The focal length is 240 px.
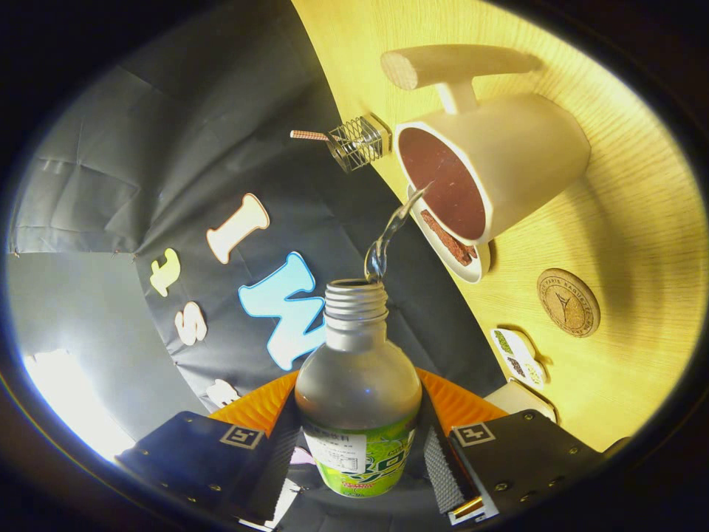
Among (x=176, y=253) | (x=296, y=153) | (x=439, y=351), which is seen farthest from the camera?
(x=176, y=253)

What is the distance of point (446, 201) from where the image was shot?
13.7 cm

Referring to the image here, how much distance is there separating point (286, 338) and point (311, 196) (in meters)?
0.508

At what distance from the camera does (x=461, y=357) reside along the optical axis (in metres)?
0.597

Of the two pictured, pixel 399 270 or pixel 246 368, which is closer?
pixel 399 270

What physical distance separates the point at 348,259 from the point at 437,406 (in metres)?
0.599

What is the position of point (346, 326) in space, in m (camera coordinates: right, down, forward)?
(-0.004, 0.030, 0.101)

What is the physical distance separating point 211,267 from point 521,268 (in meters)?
0.918

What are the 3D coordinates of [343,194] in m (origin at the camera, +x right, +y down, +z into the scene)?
(-0.032, -0.242, 0.689)

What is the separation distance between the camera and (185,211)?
83.4 cm

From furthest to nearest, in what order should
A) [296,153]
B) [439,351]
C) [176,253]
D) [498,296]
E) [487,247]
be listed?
[176,253], [296,153], [439,351], [498,296], [487,247]

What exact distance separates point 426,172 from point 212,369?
1067 millimetres

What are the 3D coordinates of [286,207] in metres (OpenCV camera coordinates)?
(-0.217, -0.215, 0.729)

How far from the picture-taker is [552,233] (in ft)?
0.505

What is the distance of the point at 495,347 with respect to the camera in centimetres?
48.5

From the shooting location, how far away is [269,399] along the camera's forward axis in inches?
3.70

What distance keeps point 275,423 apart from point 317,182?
74.2 cm

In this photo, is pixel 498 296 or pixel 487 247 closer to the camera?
pixel 487 247

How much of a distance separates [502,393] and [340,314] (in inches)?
20.74

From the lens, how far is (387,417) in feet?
0.279

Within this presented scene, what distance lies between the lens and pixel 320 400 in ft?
0.296

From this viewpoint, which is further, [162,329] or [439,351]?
[162,329]

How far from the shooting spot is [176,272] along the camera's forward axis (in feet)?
2.789
